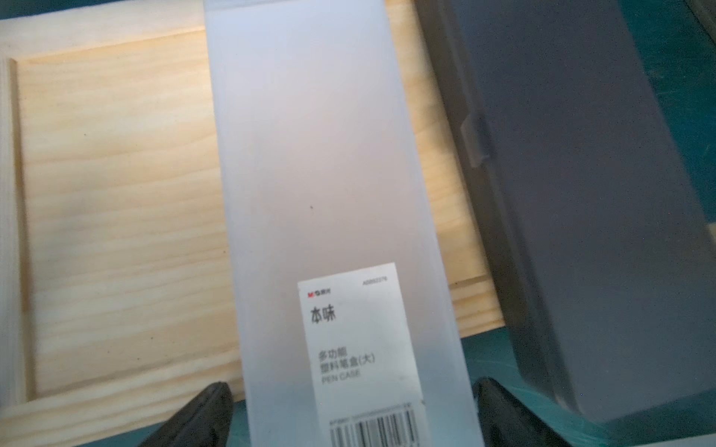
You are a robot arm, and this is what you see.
1. Along the viewing direction, how far away is the spot at 166,135?
A: 11.2 cm
B: 21.8 cm
A
2. Give me the range from the camera to the spot at 450,60.
A: 10.7 cm
B: 5.0 cm
C: 2.3 cm
D: 1.1 cm
A
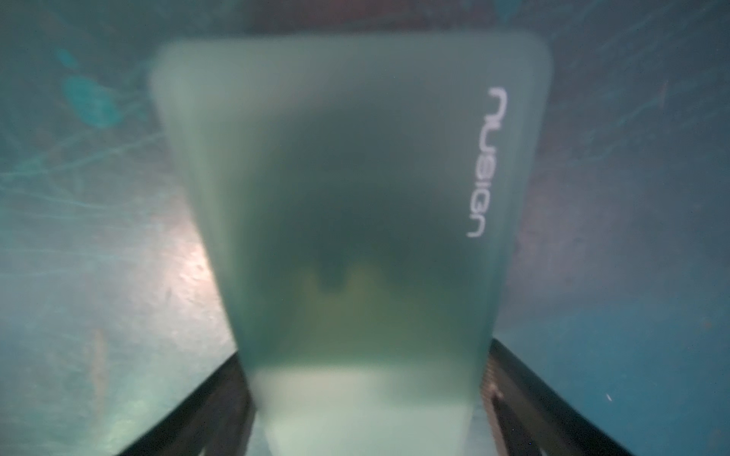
3. Along the viewing direction, how far away is the spot at 645,108?
A: 7.1 cm
B: 12.6 cm
A
4. Give me the range from the camera to the spot at 632,170.
A: 16.9 cm
B: 7.8 cm
C: 3.6 cm
D: 36.5 cm
B
